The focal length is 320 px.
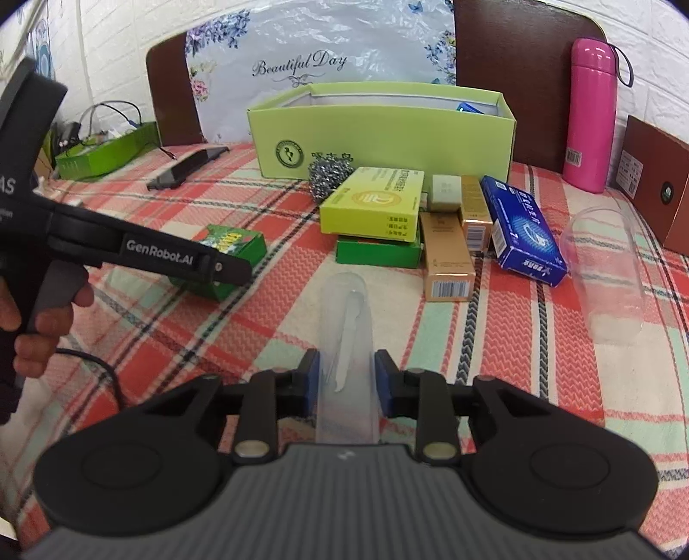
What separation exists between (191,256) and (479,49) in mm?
418

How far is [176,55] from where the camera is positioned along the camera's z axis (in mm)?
470

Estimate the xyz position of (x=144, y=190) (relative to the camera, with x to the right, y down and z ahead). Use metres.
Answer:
(-0.311, -0.137, 0.412)

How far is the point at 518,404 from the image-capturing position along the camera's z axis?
72 mm

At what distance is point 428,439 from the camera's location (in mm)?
61

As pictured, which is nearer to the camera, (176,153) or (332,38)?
(332,38)

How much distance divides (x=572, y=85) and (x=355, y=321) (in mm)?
396

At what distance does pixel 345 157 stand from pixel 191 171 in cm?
25.0

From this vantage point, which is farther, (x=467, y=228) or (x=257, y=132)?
(x=257, y=132)

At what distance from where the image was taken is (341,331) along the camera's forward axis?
0.485 feet

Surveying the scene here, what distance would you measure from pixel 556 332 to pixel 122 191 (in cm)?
59.9

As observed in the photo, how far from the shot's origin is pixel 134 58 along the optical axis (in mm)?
520

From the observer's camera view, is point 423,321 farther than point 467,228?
No

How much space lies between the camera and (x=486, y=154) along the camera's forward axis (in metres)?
0.259

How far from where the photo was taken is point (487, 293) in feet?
0.674

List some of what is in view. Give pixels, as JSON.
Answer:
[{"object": "clear plastic case", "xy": [347, 328]}]

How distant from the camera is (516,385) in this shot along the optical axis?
0.153m

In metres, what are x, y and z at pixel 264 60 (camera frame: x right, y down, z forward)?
(-0.134, -0.362, 0.430)
